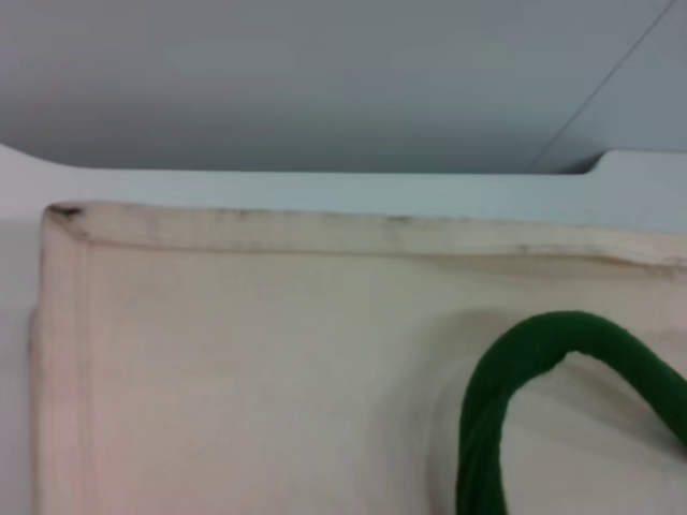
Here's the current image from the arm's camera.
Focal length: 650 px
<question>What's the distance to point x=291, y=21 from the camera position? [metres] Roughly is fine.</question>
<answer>0.37 metres</answer>
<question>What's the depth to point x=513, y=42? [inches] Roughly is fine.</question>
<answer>15 inches</answer>
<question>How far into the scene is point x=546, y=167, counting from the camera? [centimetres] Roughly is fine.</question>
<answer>52 centimetres</answer>
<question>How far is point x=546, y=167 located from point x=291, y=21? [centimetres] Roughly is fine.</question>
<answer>25 centimetres</answer>
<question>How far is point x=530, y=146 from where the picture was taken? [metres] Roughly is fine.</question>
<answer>0.49 metres</answer>
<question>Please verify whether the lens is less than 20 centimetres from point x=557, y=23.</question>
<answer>nope</answer>
